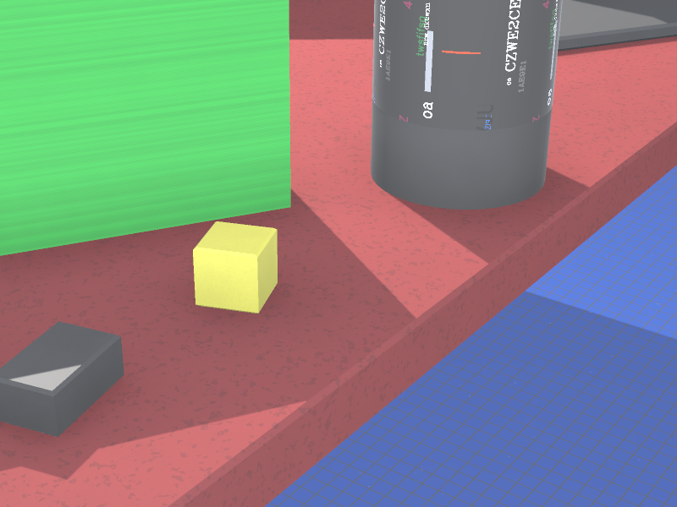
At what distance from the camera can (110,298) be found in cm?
48.7

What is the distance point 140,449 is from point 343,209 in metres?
0.203

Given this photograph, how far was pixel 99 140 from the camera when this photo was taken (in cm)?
51.6

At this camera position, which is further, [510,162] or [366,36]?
[366,36]

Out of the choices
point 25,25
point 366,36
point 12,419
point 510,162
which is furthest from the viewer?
point 366,36

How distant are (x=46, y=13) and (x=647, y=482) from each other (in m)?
1.096

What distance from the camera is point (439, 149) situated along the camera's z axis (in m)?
0.555

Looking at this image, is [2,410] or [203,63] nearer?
[2,410]

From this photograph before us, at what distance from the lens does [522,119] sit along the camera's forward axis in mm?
555

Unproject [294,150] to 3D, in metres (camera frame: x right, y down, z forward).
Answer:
(-0.023, -0.054, 0.631)

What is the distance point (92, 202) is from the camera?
0.527 m

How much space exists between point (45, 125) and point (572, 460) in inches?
41.71

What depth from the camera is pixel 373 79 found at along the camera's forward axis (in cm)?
57.9

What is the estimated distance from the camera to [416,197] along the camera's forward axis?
0.571m

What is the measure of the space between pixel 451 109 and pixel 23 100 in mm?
189

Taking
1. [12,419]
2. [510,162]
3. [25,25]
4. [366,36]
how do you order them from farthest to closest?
[366,36], [510,162], [25,25], [12,419]

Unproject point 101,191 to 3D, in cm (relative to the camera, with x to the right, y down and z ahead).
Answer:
(-10.4, -2.7, 52.6)

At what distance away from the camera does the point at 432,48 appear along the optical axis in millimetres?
536

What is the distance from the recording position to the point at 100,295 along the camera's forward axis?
48.9 cm

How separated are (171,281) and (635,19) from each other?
18.12 inches

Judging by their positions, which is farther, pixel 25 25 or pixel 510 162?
pixel 510 162

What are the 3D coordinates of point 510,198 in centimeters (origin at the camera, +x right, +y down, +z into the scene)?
(8.2, -2.6, 57.1)

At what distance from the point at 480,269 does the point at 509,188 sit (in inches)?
2.77
